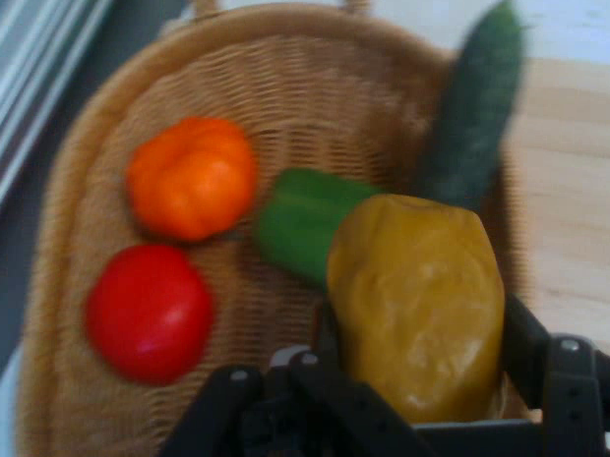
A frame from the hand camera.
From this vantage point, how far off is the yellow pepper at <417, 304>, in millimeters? 153 millimeters
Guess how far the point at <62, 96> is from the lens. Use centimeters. 45.8 centimeters
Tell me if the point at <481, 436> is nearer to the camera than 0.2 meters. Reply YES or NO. YES
